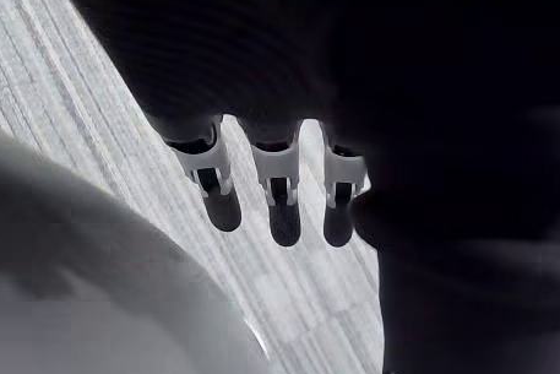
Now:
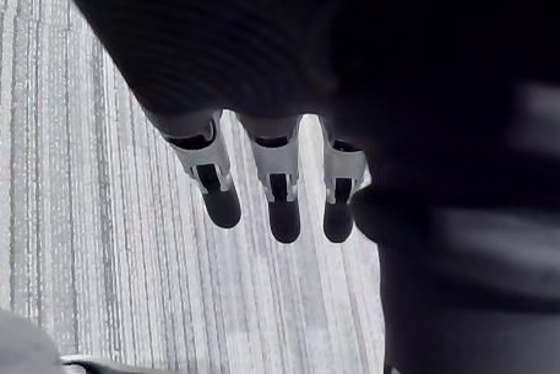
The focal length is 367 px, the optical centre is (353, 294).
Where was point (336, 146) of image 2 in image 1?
on the gripper
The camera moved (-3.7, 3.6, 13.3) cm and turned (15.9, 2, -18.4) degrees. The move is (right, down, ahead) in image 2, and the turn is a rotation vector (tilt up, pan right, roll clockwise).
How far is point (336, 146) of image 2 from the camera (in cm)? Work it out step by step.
Same point in image 1: it moves with the camera, so can't triangulate
Depth ≈ 11.9 cm
